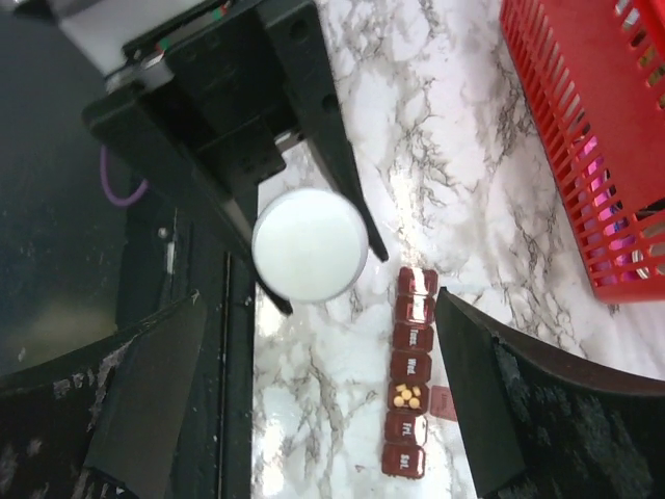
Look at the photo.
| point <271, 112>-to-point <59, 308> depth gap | 26 centimetres. |
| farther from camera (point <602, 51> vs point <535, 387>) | Point <602, 51>. |
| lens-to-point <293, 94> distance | 17 centimetres. |
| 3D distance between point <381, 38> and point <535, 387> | 55 centimetres. |
